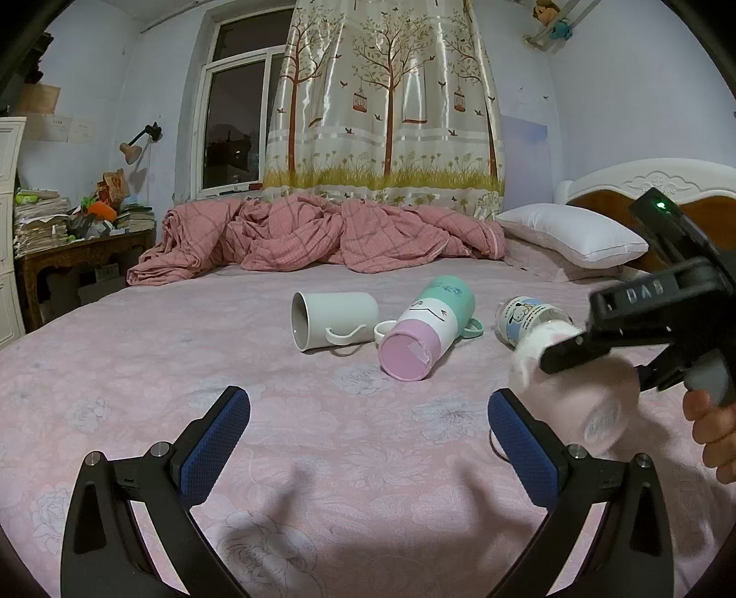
Measured from the camera, the farther of the pink bedsheet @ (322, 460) and the white mug is the white mug.
Of the crumpled pink quilt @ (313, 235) and the white pillow, the one sitting further away is the crumpled pink quilt.
Measured along its longest side, the white mug is about 5.1 in.
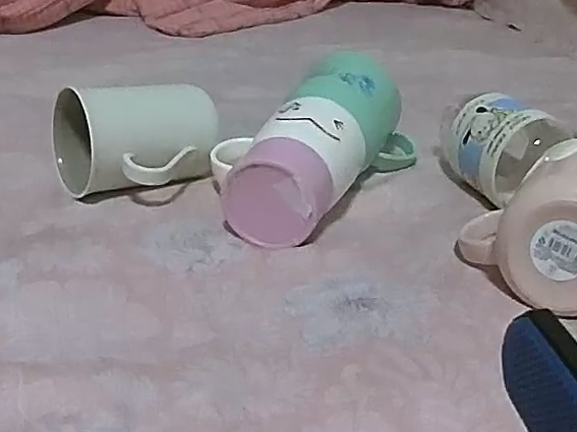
Measured from the camera, the farther of the white mug and the pink cup is the white mug.
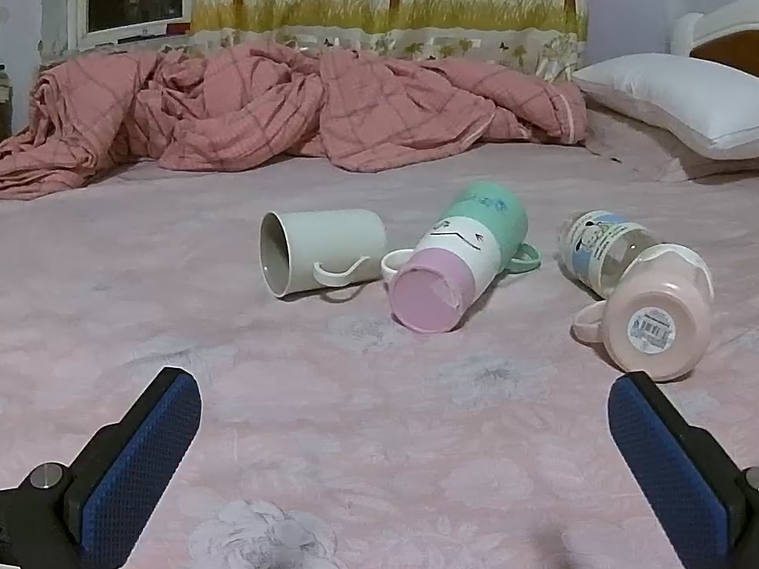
Measured from the camera, the farther of the crumpled pink quilt and the white pillow is the crumpled pink quilt.
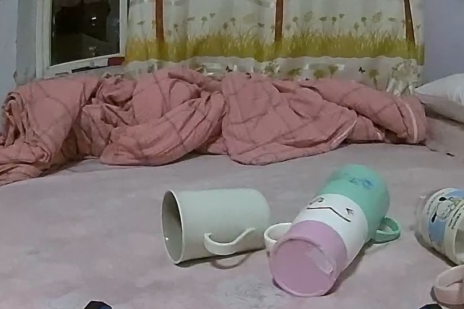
Measured from the camera, the farther of the white mug and the crumpled pink quilt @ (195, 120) is the crumpled pink quilt.
